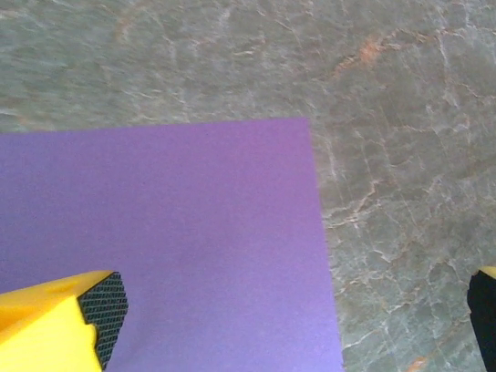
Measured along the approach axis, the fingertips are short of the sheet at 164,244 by 3.9 cm.
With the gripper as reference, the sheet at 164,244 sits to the left.
